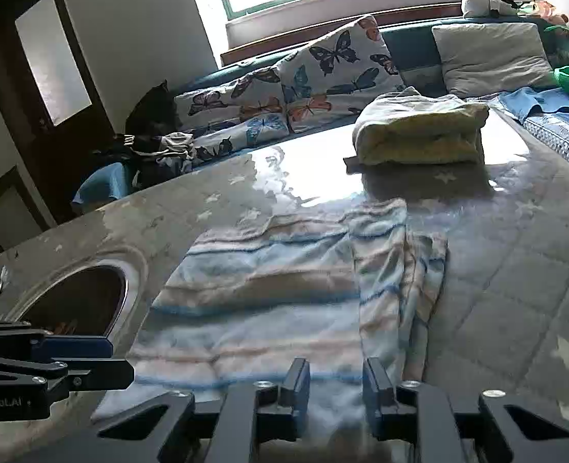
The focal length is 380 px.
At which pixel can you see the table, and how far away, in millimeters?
(540,280), 216 millimeters

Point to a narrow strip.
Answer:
(402,290)

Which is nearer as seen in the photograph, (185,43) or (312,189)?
(312,189)

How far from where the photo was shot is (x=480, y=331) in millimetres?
202

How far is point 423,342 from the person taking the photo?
0.211 m

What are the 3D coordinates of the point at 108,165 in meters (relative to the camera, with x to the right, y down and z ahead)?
(-0.821, -0.318, 1.627)

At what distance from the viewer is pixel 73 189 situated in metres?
2.647

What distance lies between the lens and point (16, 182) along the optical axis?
239.4cm

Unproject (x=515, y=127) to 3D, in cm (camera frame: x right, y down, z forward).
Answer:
(29.9, -14.8, 42.7)

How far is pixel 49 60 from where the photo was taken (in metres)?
2.284

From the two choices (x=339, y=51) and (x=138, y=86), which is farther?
(x=138, y=86)

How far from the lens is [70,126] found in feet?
7.882

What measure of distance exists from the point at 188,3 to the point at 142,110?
66.0cm

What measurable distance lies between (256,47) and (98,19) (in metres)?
1.020

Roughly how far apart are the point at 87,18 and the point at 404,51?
186.0 centimetres

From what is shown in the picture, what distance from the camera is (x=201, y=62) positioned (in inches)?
79.34

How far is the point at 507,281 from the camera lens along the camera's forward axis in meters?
0.227

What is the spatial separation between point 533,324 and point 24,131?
313.9cm

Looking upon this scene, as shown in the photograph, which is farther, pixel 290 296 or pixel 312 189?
pixel 312 189
